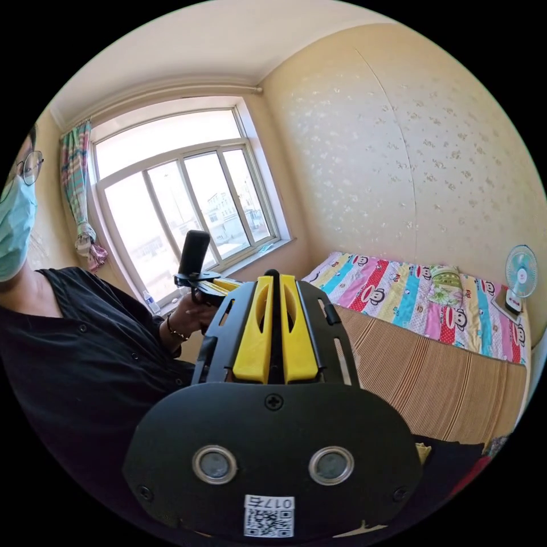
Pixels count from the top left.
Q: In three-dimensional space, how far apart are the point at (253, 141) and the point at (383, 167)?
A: 1.42 m
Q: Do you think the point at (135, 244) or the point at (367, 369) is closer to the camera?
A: the point at (367, 369)
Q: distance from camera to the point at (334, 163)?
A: 1.24 m
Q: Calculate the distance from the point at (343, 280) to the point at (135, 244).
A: 1.91 m
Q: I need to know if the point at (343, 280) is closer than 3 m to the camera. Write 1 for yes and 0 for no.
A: 1
